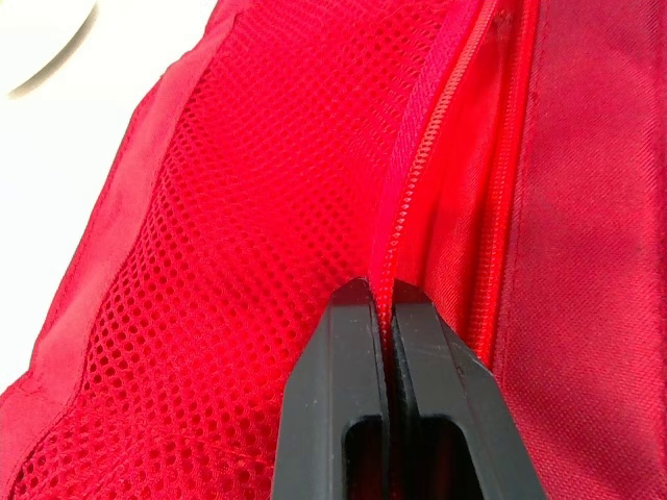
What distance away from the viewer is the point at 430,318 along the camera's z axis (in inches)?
2.85

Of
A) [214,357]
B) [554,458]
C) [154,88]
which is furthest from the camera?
[154,88]

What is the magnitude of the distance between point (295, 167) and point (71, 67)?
22.4 cm

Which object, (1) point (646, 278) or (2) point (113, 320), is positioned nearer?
(1) point (646, 278)

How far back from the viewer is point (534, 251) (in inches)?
3.95

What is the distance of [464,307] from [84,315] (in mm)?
118

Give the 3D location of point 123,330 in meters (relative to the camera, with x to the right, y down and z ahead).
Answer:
(-0.062, 0.023, 0.118)

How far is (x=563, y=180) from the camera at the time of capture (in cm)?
10.5

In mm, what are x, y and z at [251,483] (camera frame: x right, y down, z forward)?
(-18, 51, 88)

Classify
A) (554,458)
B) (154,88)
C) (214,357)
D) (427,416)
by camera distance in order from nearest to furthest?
(427,416)
(554,458)
(214,357)
(154,88)

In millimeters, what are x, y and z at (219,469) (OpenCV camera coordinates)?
(-27, 50, 93)

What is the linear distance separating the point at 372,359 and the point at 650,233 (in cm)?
7.6

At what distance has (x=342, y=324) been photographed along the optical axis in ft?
0.23

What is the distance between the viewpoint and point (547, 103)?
4.47 inches

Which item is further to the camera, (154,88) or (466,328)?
(154,88)

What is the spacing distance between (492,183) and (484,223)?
11 millimetres

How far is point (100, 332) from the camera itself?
122 mm

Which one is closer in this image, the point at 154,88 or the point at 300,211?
the point at 300,211

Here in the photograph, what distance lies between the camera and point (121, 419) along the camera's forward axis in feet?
0.35

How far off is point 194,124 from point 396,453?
0.13 meters

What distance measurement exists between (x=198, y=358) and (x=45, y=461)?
50 millimetres

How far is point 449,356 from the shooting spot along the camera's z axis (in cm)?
6.5

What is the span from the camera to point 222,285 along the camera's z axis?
11.4 centimetres
